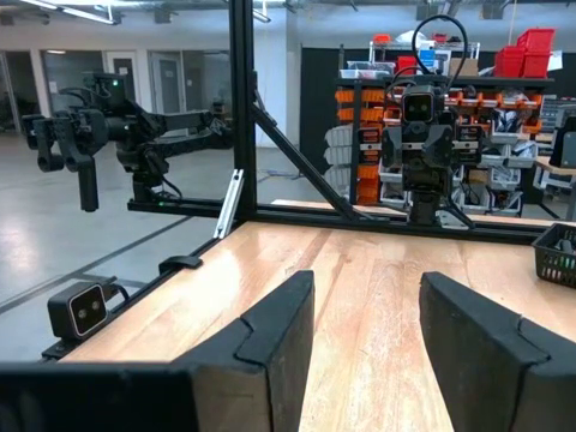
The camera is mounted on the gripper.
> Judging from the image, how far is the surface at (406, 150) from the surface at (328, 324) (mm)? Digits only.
283
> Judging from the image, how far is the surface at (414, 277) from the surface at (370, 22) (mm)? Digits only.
4741
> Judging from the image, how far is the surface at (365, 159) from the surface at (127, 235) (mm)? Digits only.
1852
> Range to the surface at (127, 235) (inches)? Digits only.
119.4
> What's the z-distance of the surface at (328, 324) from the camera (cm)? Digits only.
44.4
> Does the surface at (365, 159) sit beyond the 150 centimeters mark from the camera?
yes
